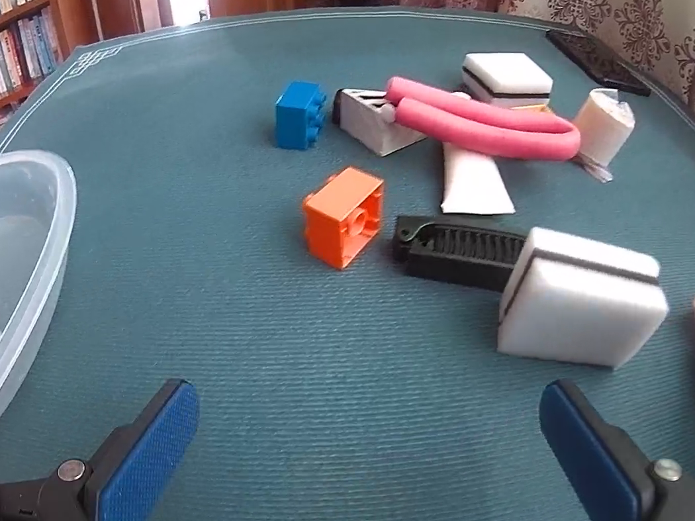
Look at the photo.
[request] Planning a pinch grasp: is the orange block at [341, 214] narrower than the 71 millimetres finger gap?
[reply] Yep
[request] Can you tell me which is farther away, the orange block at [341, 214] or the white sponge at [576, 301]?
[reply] orange block
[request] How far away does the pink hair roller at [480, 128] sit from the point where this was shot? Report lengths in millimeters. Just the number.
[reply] 202
